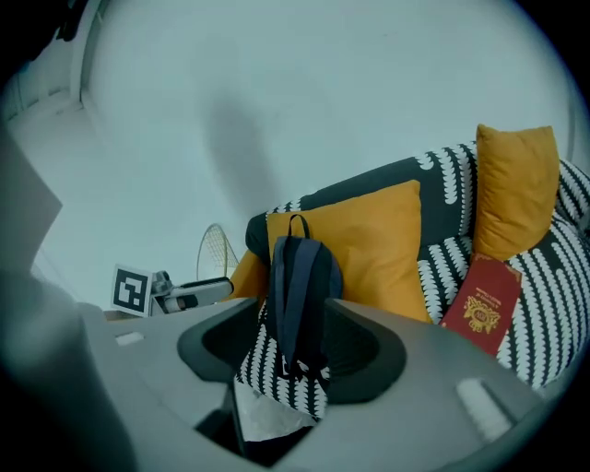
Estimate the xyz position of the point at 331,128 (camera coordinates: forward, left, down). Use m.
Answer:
(0.383, -0.125, -0.340)

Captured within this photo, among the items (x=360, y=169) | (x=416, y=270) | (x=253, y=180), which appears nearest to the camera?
(x=416, y=270)

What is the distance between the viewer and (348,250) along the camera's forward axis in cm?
37.0

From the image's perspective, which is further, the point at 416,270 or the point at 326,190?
the point at 326,190

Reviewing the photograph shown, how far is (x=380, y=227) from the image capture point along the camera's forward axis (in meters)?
0.334

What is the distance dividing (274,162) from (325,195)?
242mm

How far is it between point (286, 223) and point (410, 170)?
0.464 metres

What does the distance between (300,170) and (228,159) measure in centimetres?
32.7

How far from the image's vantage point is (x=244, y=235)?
79.1 cm

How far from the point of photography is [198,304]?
0.656 feet

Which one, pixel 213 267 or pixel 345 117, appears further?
pixel 213 267

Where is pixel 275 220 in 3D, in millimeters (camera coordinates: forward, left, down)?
(563, 72, -51)

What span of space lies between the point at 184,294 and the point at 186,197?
2.622 feet

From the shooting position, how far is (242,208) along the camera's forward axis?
688 mm

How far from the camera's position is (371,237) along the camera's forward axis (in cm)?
34.1

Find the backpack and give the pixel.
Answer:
(300,277)

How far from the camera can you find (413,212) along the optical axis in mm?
310

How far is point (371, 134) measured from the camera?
35.5cm
